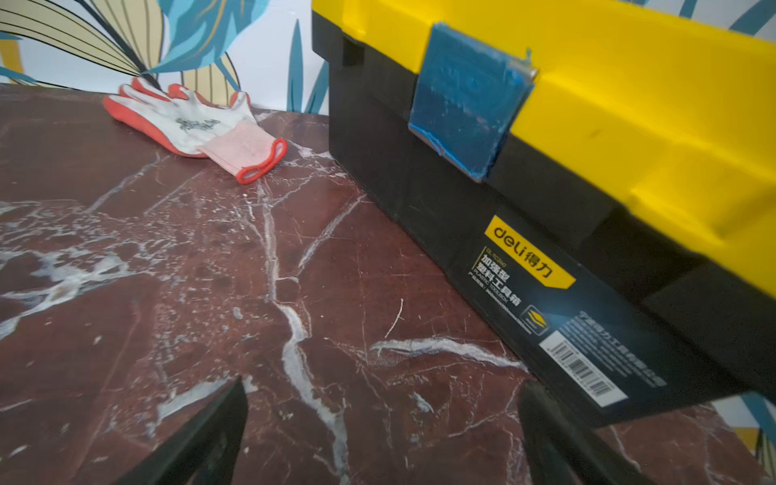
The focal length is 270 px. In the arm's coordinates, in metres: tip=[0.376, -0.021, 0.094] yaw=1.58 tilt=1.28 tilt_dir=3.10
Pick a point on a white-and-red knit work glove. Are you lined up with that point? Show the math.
White-and-red knit work glove: pixel (188, 121)
Where the gripper would land, going straight down: (358, 449)
Gap right in the picture ≈ -0.212 m
Gap up in the picture ≈ 0.268 m
Picture right, in the arm's axes = (cos(yaw), sin(yaw)) = (cos(1.58), sin(1.58)) = (-0.009, 1.000)
Picture up, in the arm's axes = (-sin(yaw), cos(yaw)) = (-1.000, -0.009)
Move = gap right × picture right + gap up × picture up = -0.212 × (-0.009, 1.000) + 0.268 × (-1.000, -0.009) = (-0.266, -0.214) m
Goal = tip + move = (0.376, -0.021) + (-0.266, -0.214) = (0.110, -0.235) m
Length of the move = √((-0.266)² + (-0.214)²) = 0.341 m
Lined up (within 0.02 m)? 0.341 ≥ 0.02, so no
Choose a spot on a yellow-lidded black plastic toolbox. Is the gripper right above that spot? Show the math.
Yellow-lidded black plastic toolbox: pixel (588, 125)
Where the gripper would land, going straight down: (358, 449)
Gap right in the picture ≈ 0.072 m
Gap up in the picture ≈ 0.074 m
Picture right, in the arm's axes = (cos(yaw), sin(yaw)) = (cos(1.58), sin(1.58)) = (-0.009, 1.000)
Picture up, in the arm's axes = (-sin(yaw), cos(yaw)) = (-1.000, -0.009)
Move = gap right × picture right + gap up × picture up = 0.072 × (-0.009, 1.000) + 0.074 × (-1.000, -0.009) = (-0.075, 0.071) m
Goal = tip + move = (0.376, -0.021) + (-0.075, 0.071) = (0.301, 0.050) m
Length of the move = √((-0.075)² + 0.071²) = 0.103 m
Lined up (within 0.02 m)? 0.103 ≥ 0.02, so no
